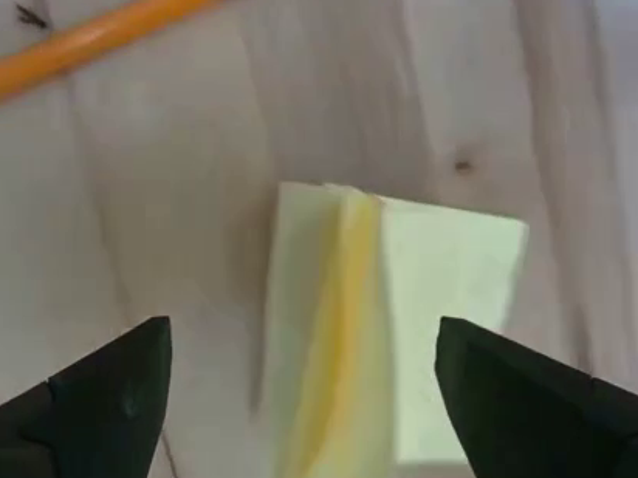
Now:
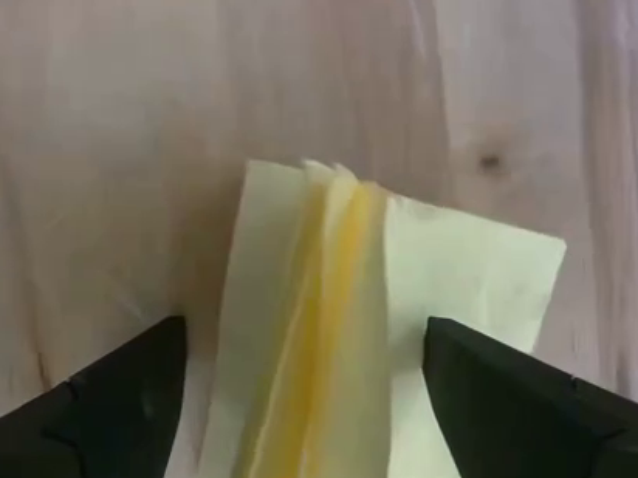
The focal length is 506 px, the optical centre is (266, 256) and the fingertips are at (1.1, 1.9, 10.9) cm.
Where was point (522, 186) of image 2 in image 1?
[488, 181]
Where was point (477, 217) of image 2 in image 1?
[455, 210]
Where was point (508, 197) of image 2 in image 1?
[478, 190]
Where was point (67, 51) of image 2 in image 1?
[142, 106]
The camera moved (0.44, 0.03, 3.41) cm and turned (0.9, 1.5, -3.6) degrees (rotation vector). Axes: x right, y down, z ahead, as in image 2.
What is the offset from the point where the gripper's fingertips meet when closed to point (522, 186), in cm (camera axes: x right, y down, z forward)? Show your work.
Same point in image 1: (488, 181)
Lens distortion: small
Corrected for the turn = (488, 181) rotated by (-0.9, -1.5, 3.6) degrees = (476, 203)
Parallax in x = 476 - 522 = -46 px
Pixels from centre = 476 - 266 = 210 px
Depth = (focal length × move right - pixels from centre × move ahead) / parallax = (506 × 0.44 - 210 × 3.41) / (-46) = (222.64 - 716.1) / (-46) = -493.46 / (-46) = 10.7 cm
Right of the camera = (x - centre x) × depth / focal length = (522 - 266) × 10.7 / 506 = 5.4 cm
Down from the camera = (y - centre y) × depth / focal length = (186 - 256) × 10.7 / 506 = -1.5 cm
From the fingertips = (right, down, depth) - fingertips = (5.4, -1.5, 10.7) - (1.1, 1.9, 10.9) = (4.3, -3.4, -0.2) cm
Between the fingers? no
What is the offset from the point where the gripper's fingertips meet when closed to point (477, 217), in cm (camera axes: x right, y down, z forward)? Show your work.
Same point in image 1: (455, 210)
Lens distortion: small
Corrected for the turn = (455, 210) rotated by (-0.9, -1.5, 3.6) degrees = (442, 230)
Parallax in x = 442 - 477 = -35 px
Pixels from centre = 442 - 266 = 176 px
Depth = (focal length × move right - pixels from centre × move ahead) / parallax = (506 × 0.44 - 176 × 3.41) / (-35) = (222.64 - 600.16) / (-35) = -377.52 / (-35) = 10.8 cm
Right of the camera = (x - centre x) × depth / focal length = (477 - 266) × 10.8 / 506 = 4.5 cm
Down from the camera = (y - centre y) × depth / focal length = (217 - 256) × 10.8 / 506 = -0.8 cm
From the fingertips = (right, down, depth) - fingertips = (4.5, -0.8, 10.8) - (1.1, 1.9, 10.9) = (3.4, -2.7, -0.1) cm
Between the fingers? no
